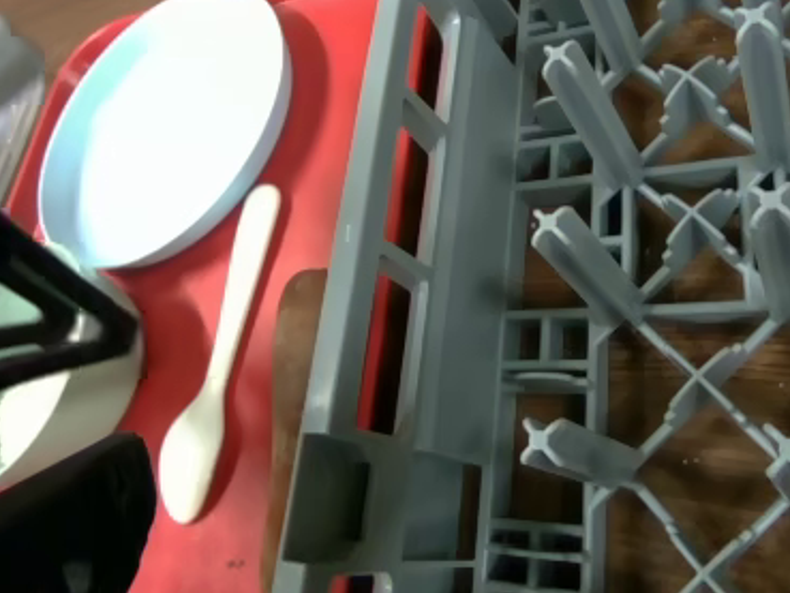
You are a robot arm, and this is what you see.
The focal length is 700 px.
What's the approach-axis offset to the white spoon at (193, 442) from the fingertips?
=> It's 0.166 m.
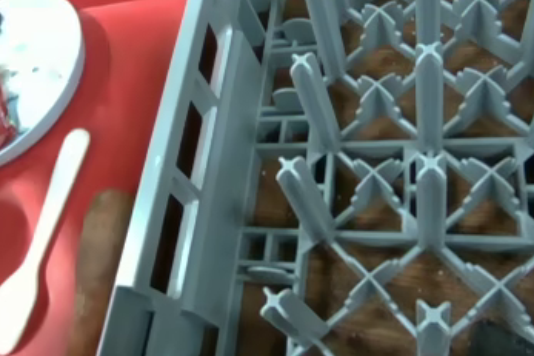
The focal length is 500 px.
What's the approach-axis offset to the white spoon from the fingertips?
=> It's 0.183 m.
